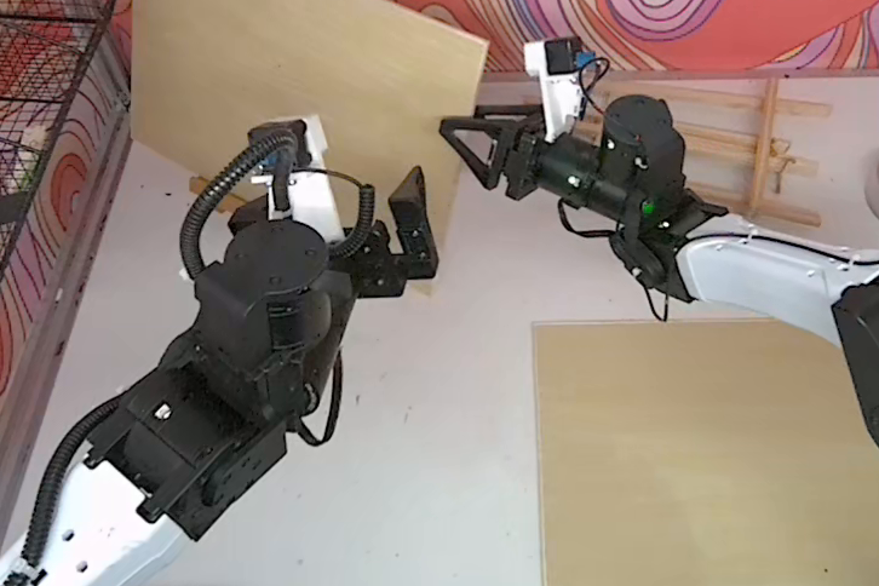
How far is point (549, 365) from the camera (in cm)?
94.2
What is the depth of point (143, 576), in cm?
46.8
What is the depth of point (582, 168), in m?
0.791
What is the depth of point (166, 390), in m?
0.505
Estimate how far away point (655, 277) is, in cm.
73.8
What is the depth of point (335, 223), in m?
0.587
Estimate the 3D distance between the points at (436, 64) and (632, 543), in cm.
48.5
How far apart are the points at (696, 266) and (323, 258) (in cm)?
32.5
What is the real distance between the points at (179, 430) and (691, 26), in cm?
90.9
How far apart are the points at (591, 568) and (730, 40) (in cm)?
71.7
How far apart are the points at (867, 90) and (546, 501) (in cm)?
73.7
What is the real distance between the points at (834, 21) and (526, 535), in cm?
78.4
